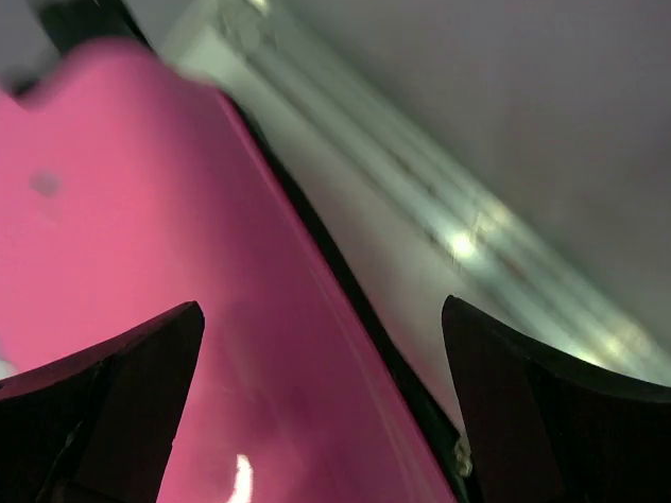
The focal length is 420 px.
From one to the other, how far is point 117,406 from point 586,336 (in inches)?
12.42

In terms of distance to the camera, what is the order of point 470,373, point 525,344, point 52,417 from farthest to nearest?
point 470,373
point 525,344
point 52,417

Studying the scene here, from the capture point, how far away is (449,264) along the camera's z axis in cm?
33.4

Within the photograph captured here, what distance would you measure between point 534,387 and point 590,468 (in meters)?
0.019

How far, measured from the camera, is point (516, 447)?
3.50 inches

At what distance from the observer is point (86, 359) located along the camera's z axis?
3.61 inches

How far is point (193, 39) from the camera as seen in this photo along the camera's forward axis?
45.4 centimetres

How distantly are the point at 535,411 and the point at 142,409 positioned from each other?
90 mm

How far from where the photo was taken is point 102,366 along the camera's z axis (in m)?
0.087

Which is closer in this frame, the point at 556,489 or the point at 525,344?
the point at 556,489

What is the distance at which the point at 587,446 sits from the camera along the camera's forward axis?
64 mm

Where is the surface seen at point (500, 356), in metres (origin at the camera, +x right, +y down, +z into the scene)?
(0.039, 0.024, 0.098)

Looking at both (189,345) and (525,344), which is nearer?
(525,344)

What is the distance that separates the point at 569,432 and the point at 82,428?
0.288ft

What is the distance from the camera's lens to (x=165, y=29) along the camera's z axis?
1.392ft

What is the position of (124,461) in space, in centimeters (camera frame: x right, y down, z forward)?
(-4.8, 4.8, 9.4)

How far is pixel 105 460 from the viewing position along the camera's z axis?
0.284 feet

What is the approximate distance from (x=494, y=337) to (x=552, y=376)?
2.5cm

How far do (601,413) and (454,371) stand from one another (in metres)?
0.077

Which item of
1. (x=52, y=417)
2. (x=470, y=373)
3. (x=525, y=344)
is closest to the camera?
(x=52, y=417)

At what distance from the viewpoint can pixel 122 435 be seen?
9.3 centimetres

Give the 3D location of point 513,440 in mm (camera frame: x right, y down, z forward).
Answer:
(39, 41, 91)

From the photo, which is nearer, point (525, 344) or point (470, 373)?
point (525, 344)
